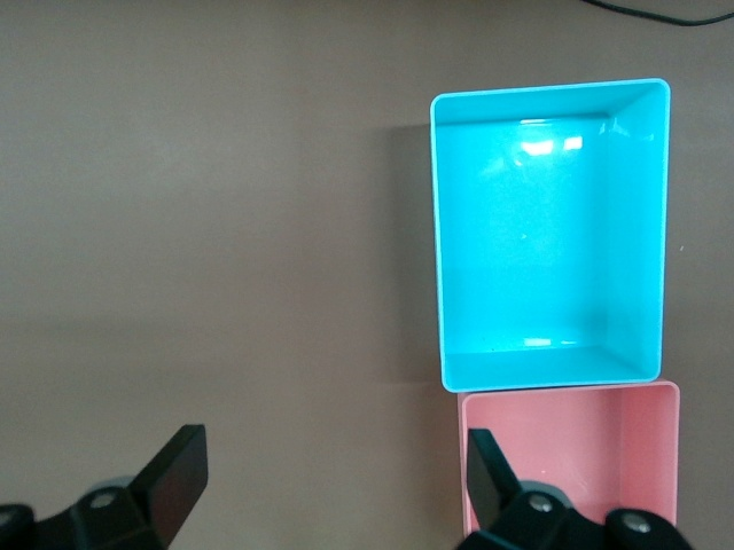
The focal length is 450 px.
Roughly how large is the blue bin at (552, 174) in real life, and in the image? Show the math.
Actual size ≈ 32.3 cm
Edges: (549, 87), (561, 385)
Apparent size = √((561 − 549)² + (385 − 87)²) = 298 px
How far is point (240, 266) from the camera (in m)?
0.586
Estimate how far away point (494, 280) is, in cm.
57.9
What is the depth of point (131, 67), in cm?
55.2
